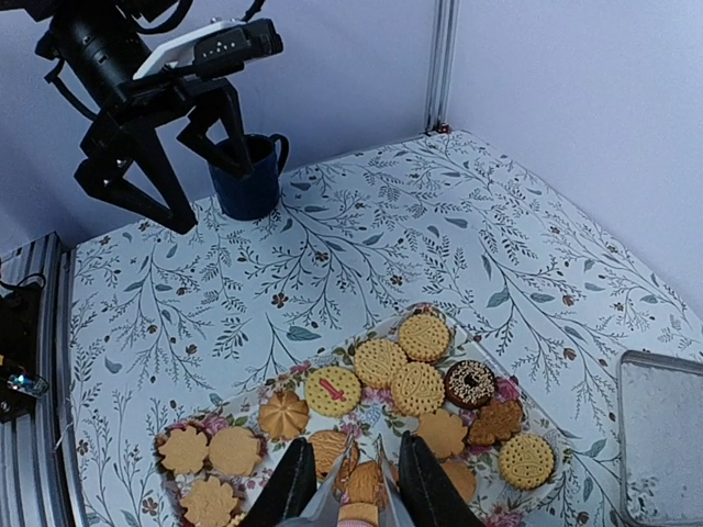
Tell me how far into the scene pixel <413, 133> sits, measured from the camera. 72 cm
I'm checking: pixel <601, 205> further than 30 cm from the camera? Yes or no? yes
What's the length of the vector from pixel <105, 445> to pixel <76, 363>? 11 cm
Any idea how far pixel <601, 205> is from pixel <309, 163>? 49 cm
